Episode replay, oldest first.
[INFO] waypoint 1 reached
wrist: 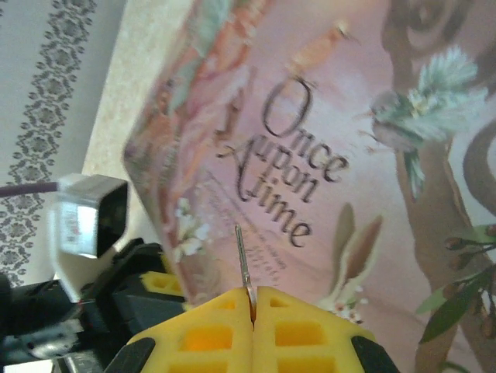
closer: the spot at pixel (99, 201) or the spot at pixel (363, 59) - the spot at pixel (363, 59)
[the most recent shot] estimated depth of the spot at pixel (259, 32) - 6.2 inches
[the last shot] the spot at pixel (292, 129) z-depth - 5.1 inches
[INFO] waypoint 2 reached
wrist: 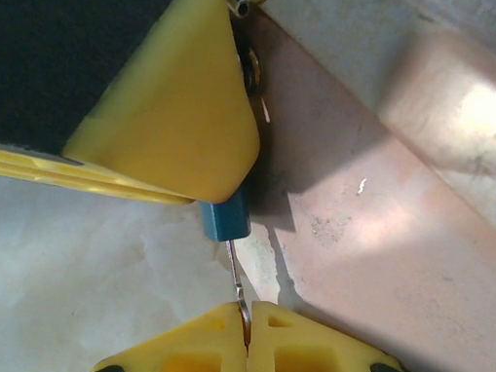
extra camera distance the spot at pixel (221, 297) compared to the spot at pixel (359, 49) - 4.4 inches
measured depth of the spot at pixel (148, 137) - 2.1 inches
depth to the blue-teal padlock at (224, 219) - 3.3 inches
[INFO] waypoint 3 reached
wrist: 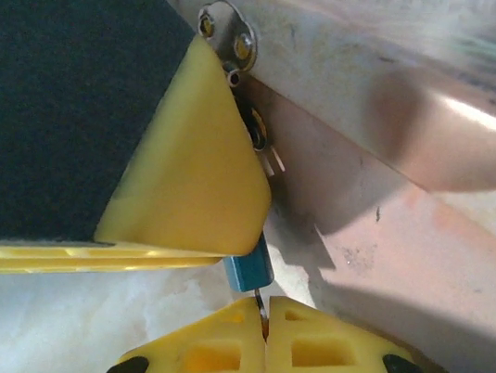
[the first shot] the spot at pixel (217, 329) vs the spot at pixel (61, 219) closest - the spot at pixel (217, 329)
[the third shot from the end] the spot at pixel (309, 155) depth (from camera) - 4.8 inches
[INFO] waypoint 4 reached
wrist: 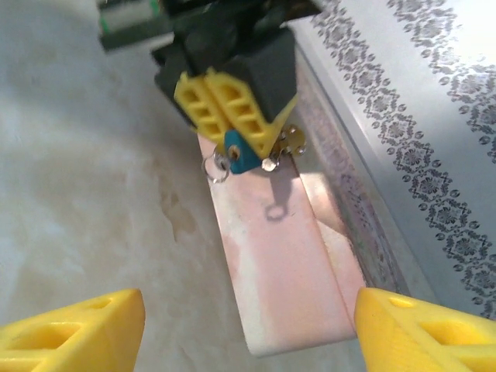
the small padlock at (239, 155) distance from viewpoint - 6.8 inches
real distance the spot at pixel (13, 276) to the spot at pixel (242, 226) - 5.5 inches
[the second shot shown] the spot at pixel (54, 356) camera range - 6.2 inches
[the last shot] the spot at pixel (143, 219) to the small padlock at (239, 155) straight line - 4.5 inches
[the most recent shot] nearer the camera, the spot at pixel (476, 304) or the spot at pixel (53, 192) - the spot at pixel (53, 192)
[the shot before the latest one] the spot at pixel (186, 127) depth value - 2.1 inches
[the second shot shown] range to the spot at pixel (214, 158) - 2.7 inches
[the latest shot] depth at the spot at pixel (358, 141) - 24.4 inches
